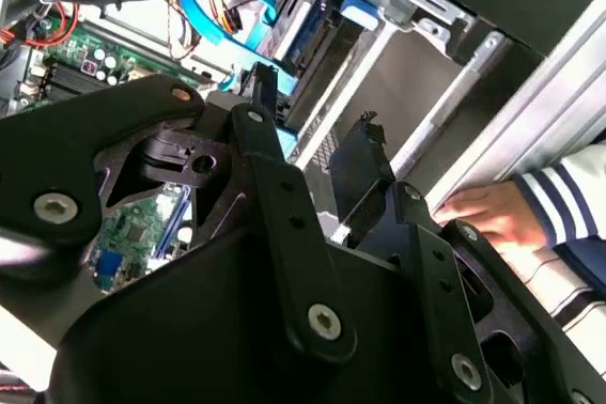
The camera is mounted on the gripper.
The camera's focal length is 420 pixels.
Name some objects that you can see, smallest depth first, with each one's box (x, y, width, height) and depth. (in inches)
green circuit board: [45, 19, 154, 70]; 13.0 in
green circuit board: [89, 184, 93, 108]; 17.0 in

